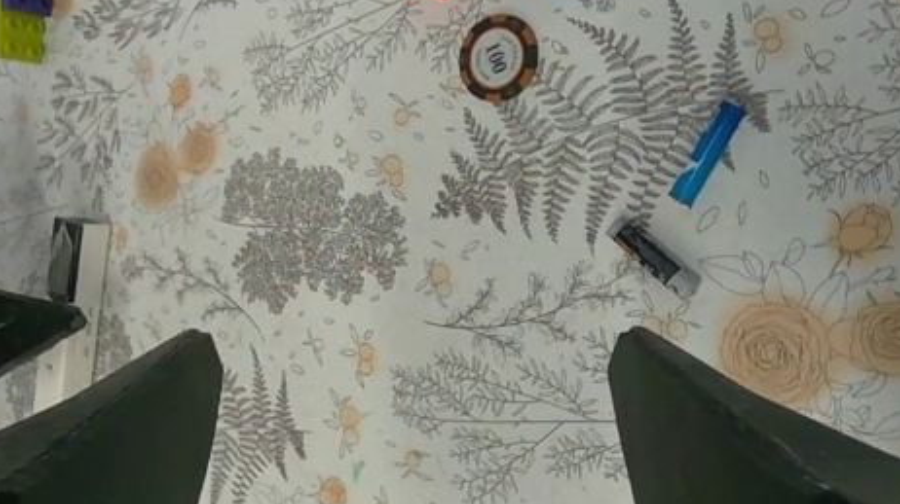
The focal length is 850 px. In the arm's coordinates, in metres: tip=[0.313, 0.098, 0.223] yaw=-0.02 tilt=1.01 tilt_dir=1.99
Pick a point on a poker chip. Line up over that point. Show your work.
Poker chip: at (499, 45)
Going straight down, the gripper lands at: (736, 283)
Offset right in the picture ~ -0.101 m
Offset up in the picture ~ 0.105 m
Picture right, in the arm's axes = (cos(yaw), sin(yaw)) = (cos(-0.02), sin(-0.02)) = (1.000, -0.020)
Picture up, in the arm's axes = (-sin(yaw), cos(yaw)) = (0.020, 1.000)
Move = offset right * picture right + offset up * picture up = -0.101 * (1.000, -0.020) + 0.105 * (0.020, 1.000) = (-0.099, 0.107) m
Target = tip + move = (0.313, 0.098) + (-0.099, 0.107) = (0.214, 0.205) m
Distance to move = sqrt((-0.099)**2 + 0.107**2) = 0.146 m
Already lined up (within 0.02 m)? 0.146 >= 0.02, so no
